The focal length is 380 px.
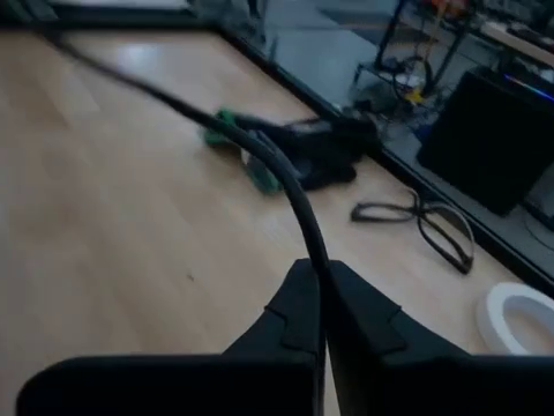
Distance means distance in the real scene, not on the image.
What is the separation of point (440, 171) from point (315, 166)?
6.457 feet

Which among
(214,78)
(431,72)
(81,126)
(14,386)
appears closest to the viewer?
(14,386)

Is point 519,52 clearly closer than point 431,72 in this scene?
Yes

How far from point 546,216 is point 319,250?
259.3cm

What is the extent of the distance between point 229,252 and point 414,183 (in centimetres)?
28.9

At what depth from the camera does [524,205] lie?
221.1 cm

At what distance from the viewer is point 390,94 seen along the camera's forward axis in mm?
2735

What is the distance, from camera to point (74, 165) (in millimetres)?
378

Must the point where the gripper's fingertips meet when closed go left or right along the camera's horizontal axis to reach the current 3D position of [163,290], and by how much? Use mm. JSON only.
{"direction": "left", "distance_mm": 105}

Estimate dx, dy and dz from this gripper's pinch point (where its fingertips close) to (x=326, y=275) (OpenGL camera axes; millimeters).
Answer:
(-2, 2, 17)

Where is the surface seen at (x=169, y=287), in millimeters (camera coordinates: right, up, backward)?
(-87, -64, -306)

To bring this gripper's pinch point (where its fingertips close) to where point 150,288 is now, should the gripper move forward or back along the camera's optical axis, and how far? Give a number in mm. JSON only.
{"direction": "forward", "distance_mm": 192}

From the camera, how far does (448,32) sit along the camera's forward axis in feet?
8.995

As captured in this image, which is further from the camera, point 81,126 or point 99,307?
point 81,126

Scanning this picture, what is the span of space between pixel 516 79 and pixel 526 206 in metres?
0.750

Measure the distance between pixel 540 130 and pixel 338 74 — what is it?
163.9 cm

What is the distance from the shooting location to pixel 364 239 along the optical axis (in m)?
0.412

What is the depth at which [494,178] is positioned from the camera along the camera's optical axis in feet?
6.464

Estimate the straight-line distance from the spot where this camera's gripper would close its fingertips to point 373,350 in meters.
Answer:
0.048

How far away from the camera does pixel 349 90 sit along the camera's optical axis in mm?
2825

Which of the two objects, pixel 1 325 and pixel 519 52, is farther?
pixel 519 52

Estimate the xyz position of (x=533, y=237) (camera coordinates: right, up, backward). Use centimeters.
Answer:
(140.6, -16.1, -199.2)

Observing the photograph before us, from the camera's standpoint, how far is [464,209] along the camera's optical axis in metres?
0.471

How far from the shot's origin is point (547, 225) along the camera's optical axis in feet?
6.956

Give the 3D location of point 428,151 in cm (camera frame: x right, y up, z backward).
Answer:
(89.5, 33.0, -217.8)

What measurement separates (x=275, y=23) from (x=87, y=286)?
3690mm

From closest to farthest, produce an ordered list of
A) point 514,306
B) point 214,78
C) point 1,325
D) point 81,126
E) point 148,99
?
point 1,325 → point 514,306 → point 81,126 → point 148,99 → point 214,78
